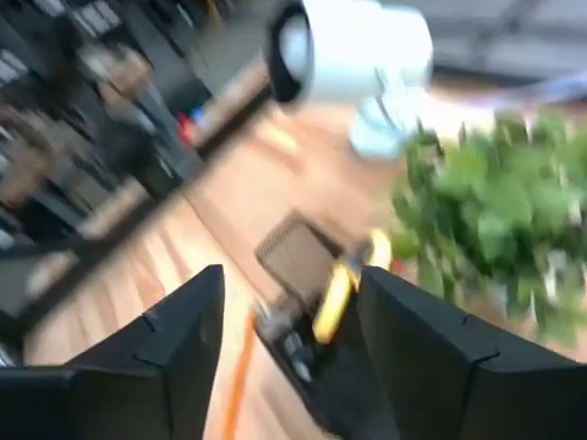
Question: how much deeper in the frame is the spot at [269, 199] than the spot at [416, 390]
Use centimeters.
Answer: 47.6 cm.

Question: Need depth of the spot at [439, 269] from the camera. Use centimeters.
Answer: 23.5 cm, roughly.

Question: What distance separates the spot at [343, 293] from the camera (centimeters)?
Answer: Depth: 22.6 cm.

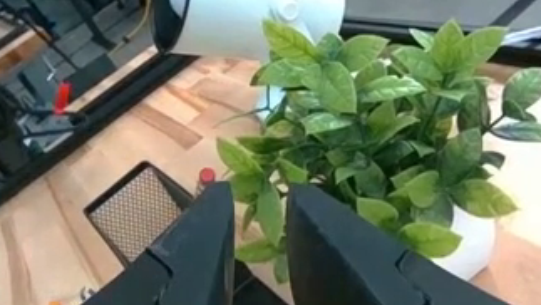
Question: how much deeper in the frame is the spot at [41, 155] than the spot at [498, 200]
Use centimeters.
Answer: 48.3 cm.

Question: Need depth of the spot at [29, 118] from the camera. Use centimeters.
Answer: 71.6 cm, roughly.

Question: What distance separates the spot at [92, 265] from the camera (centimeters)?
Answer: Depth: 48.8 cm.

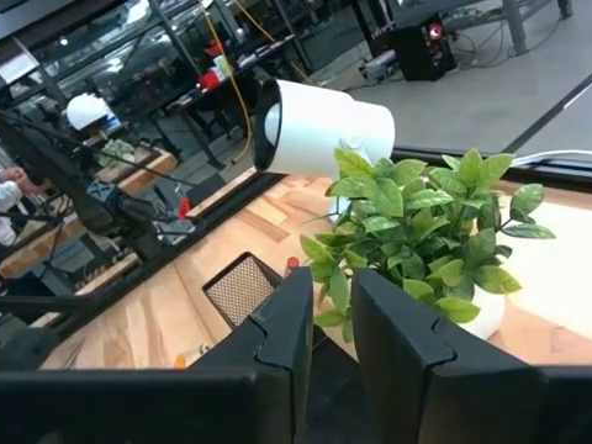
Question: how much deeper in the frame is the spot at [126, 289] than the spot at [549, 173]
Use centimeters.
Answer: 32.0 cm.

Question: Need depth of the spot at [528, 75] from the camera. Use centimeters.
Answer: 262.8 cm, roughly.

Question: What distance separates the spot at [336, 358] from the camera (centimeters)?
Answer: Depth: 34.3 cm.

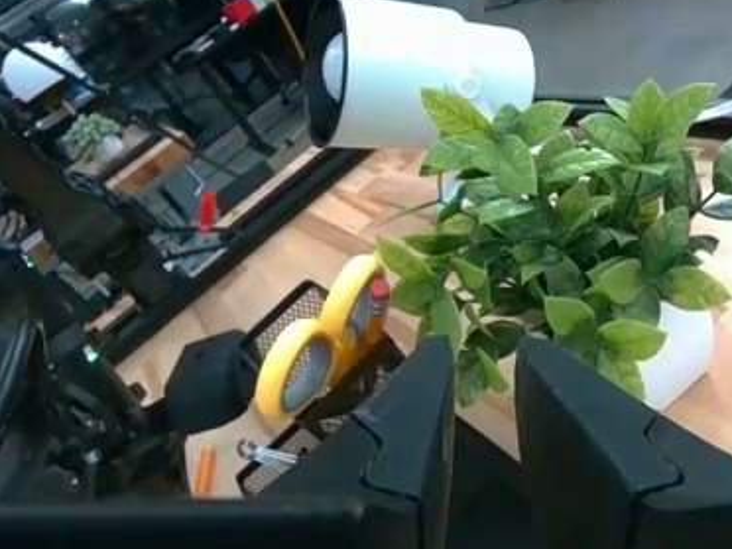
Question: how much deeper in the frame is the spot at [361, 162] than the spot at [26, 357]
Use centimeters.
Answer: 46.3 cm.

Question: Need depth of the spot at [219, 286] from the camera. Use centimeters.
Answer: 72.0 cm, roughly.

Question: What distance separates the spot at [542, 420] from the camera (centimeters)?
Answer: Depth: 8.7 cm.

